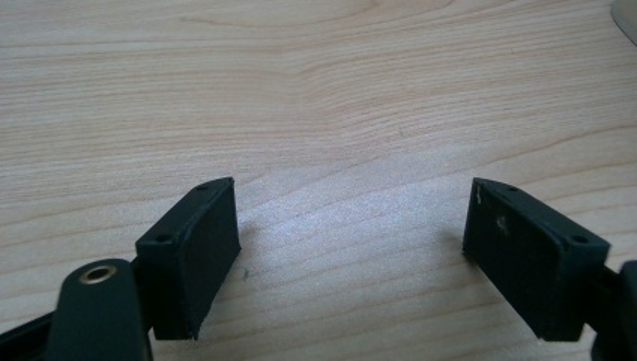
In camera coordinates, the surface at <272, 124> has a depth of 0.132 m.
From the viewpoint of this photo, the surface at <77, 78> is 0.142 m away.
The camera sees the surface at <173, 148> at a depth of 0.126 m.
The surface at <322, 45> lies at roughly 0.153 m from the camera.
Of the surface at <607, 304> and the surface at <501, 298>, the lower depth value goes to the surface at <607, 304>.
